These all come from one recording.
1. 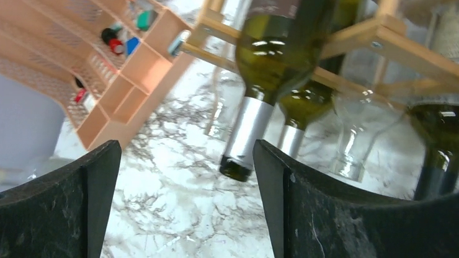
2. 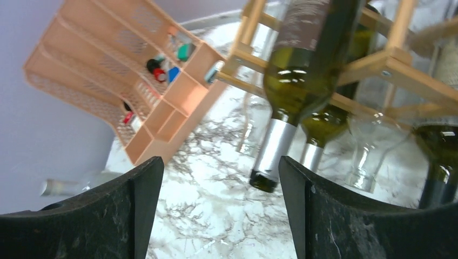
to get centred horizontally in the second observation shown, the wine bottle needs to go left.
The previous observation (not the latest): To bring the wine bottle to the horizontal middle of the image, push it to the left.
